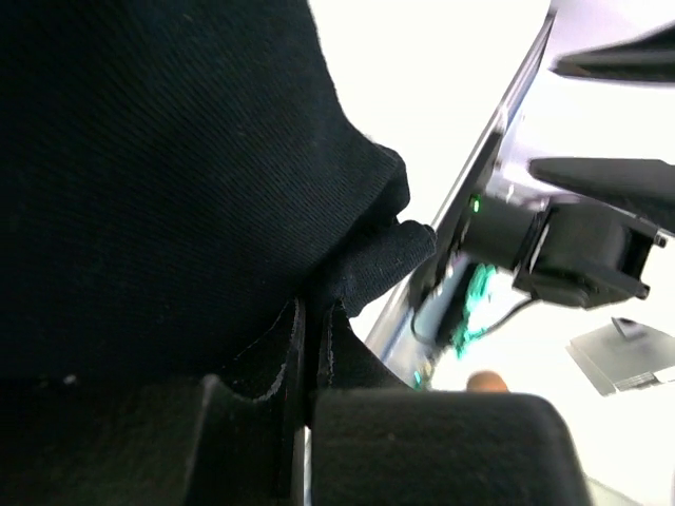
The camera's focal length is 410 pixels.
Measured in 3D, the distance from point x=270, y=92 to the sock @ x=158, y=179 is 3.0 cm.
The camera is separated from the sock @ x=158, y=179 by 7.6 cm.
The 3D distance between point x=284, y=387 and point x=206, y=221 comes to 4.0 cm.
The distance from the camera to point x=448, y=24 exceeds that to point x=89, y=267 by 11.5 cm.
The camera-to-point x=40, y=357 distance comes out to 7.3 cm.
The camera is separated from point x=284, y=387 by 7.3 cm.
